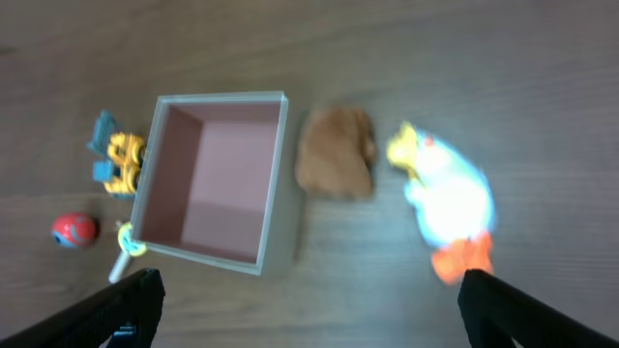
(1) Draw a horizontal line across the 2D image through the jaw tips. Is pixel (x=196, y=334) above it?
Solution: No.
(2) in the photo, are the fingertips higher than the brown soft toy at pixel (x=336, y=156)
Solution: No.
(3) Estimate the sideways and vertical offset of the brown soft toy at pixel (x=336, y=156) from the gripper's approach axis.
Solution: It's 2.9 cm right and 4.9 cm down.
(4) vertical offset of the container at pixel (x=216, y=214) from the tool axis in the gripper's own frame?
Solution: Move the gripper 17.3 cm down.
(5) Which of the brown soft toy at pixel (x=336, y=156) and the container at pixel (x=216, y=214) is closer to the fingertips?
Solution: The brown soft toy sits closer.
